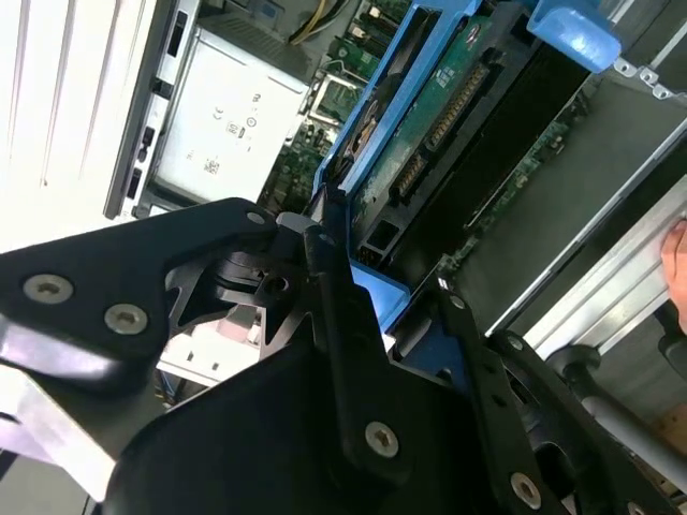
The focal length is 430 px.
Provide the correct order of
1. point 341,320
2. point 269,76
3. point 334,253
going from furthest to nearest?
point 269,76 → point 334,253 → point 341,320

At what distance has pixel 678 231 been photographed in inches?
19.62

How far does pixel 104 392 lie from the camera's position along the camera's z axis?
6.4 centimetres

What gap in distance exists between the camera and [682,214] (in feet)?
1.646

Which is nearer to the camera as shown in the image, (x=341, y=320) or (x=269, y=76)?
(x=341, y=320)

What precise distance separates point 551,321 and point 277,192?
41.8cm

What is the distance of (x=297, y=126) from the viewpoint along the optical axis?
43.7 centimetres

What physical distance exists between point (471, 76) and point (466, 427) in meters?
0.085

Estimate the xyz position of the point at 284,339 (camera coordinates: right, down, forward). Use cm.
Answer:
(-1.3, 2.0, 9.9)

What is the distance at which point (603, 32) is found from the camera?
93 mm

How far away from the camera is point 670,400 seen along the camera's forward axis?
194.4cm

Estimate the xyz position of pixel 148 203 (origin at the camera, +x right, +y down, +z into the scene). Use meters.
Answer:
(-0.146, -0.040, 0.322)

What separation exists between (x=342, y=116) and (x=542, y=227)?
22.0 centimetres

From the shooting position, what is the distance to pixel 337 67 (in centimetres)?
40.2

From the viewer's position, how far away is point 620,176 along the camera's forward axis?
1.038 feet

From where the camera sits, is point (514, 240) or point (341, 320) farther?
point (514, 240)

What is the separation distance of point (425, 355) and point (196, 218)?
0.068 m

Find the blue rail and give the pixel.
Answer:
(376, 291)
